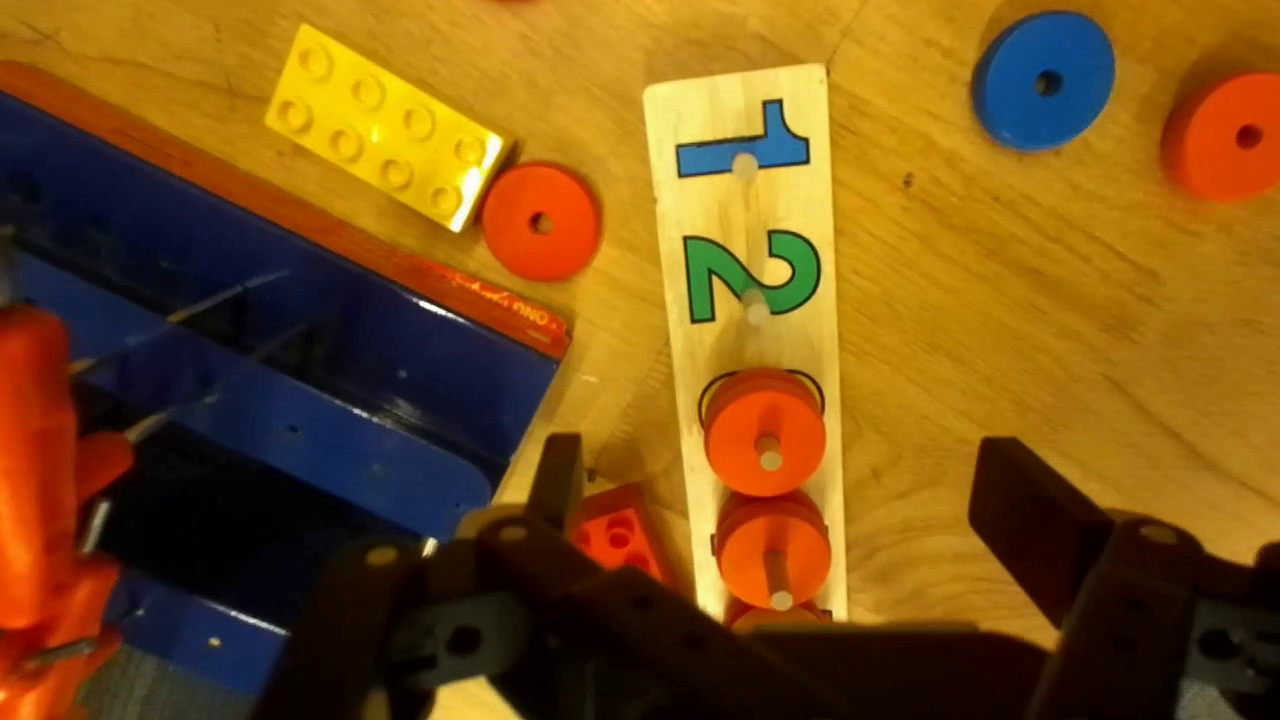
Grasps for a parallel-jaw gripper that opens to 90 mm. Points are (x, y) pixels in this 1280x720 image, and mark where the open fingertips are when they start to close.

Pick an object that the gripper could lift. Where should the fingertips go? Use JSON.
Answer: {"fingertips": [[671, 445], [850, 398]]}

